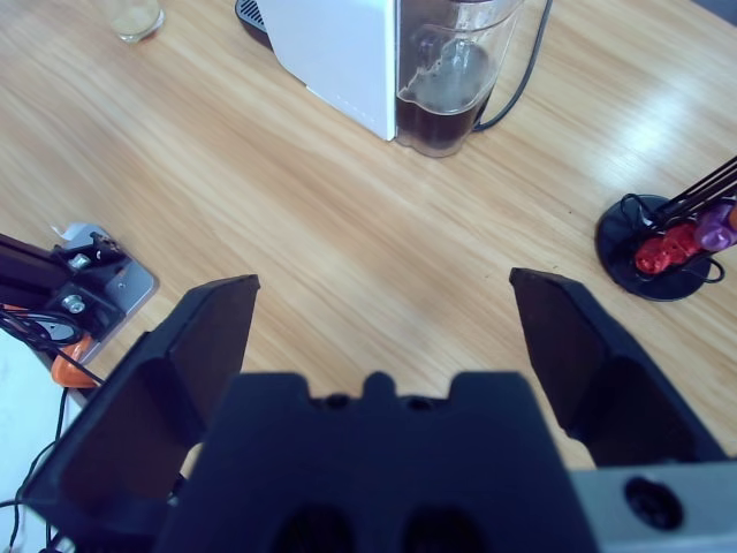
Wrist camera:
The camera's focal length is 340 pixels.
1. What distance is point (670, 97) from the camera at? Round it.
About 0.38 m
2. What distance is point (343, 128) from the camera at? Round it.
About 0.39 m
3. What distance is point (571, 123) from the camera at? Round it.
About 0.38 m
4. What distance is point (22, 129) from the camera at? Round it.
About 0.40 m
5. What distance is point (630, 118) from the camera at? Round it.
About 0.38 m
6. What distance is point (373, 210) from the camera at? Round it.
About 0.36 m
